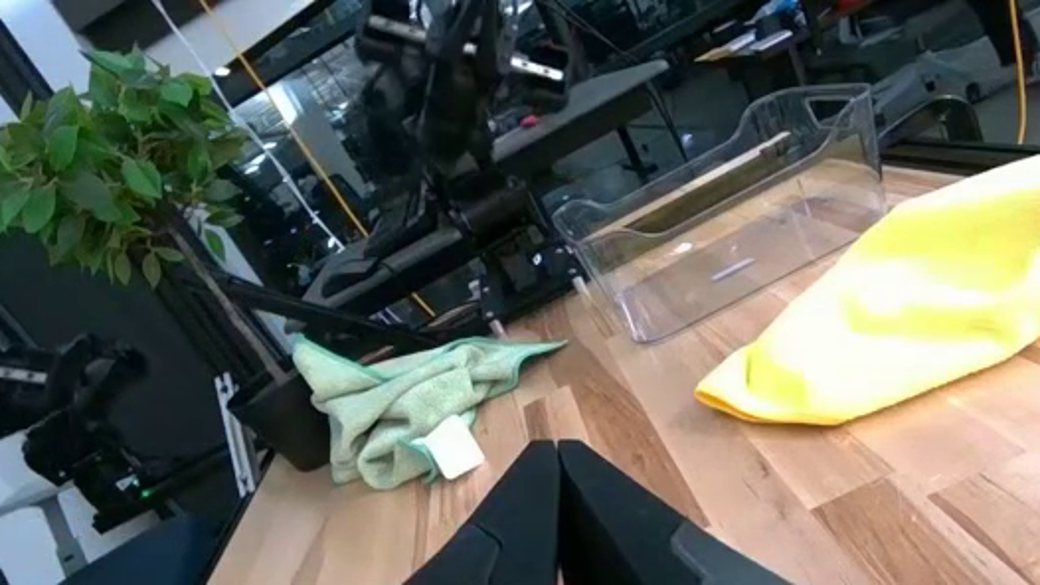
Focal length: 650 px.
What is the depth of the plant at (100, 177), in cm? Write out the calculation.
Actual size ≈ 19.2 cm
Edge pixels: (66, 264), (147, 62)
Size in the image = sqrt((147 - 66)^2 + (264 - 62)^2) = 218 px
Depth = focal length * actual size / size in the image = 650 * 19.2 / 218 = 57.2 cm
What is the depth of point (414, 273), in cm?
117.2
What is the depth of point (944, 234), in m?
0.403
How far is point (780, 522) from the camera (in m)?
0.316
